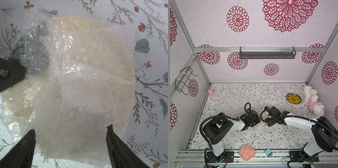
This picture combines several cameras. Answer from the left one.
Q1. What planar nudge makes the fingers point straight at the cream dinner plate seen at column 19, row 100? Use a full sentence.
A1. For a straight-on approach to the cream dinner plate seen at column 19, row 100, shift the end effector 0.068 m left and 0.014 m up.

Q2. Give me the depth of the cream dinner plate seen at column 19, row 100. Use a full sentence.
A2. The estimated depth of the cream dinner plate seen at column 19, row 100 from the camera is 0.122 m.

